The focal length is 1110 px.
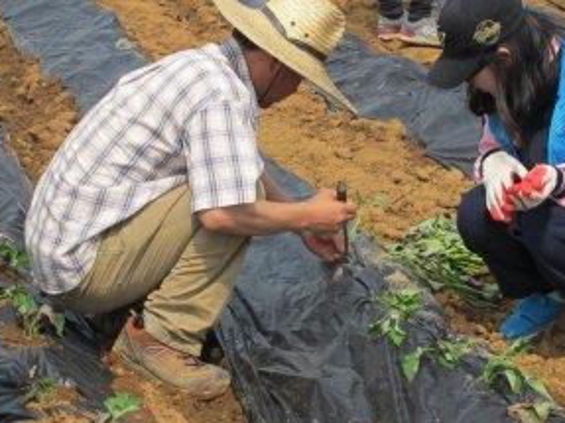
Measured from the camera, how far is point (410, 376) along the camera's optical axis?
3132 mm

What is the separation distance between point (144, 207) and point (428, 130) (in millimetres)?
2332

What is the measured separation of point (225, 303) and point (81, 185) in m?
0.63

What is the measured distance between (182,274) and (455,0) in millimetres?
1148

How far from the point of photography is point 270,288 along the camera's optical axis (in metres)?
3.79

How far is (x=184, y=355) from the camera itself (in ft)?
11.4

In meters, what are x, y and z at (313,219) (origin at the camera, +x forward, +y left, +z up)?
(3.16, -0.09, -0.02)

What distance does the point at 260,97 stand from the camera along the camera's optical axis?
10.7 feet

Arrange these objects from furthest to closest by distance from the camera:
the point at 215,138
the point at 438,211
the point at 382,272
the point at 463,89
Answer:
the point at 463,89
the point at 438,211
the point at 382,272
the point at 215,138

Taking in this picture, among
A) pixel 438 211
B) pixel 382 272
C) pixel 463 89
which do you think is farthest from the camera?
pixel 463 89

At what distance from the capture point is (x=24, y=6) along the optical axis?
7.55 m

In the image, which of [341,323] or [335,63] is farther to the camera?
[335,63]

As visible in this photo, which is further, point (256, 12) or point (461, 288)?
point (461, 288)

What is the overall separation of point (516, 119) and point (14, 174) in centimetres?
240

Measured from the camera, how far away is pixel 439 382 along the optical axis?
10.1 ft

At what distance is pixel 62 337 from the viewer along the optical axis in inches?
139

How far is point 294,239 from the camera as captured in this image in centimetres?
400

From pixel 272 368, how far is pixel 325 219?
561 mm

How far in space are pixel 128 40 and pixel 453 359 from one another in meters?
3.95

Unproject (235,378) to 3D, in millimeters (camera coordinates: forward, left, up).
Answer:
(3543, 151, -535)

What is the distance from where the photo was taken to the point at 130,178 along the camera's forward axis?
3249mm

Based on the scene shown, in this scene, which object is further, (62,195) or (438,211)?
(438,211)

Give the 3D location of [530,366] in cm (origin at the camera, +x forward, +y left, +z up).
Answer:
(343, -77, -48)
